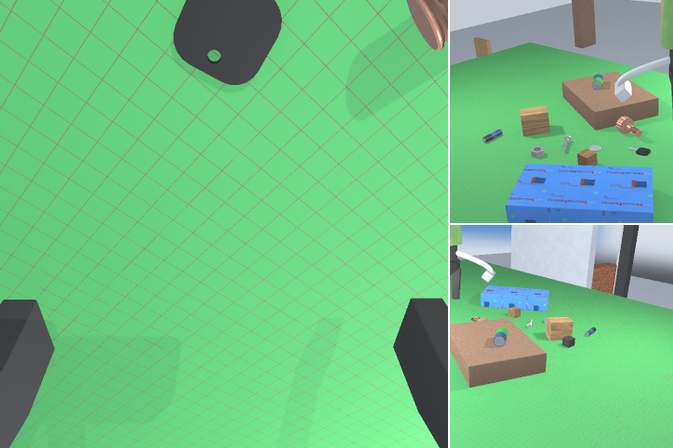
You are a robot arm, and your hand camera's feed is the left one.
extra depth of point (46,429) over point (190,59):
14 centimeters.
sensor-to-point (386,417) distance:
25 centimeters.
distance between point (215,249) and the key at (228,35):
8 centimeters.
point (52,302) camera distance:
19 centimeters.
nearer the camera, point (215,249) or point (280,10):
Point (280,10).
the key at (228,35) depth (from camera):
12 centimeters.
